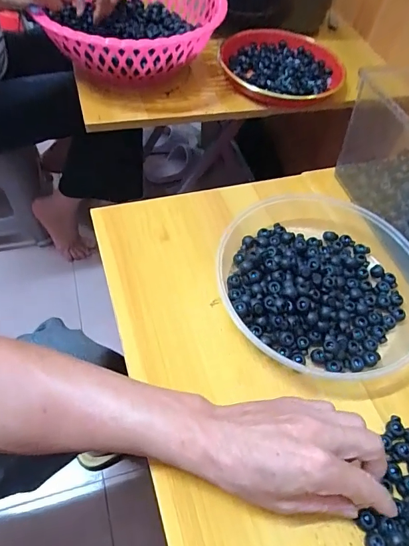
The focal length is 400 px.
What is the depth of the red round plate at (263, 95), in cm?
71.2
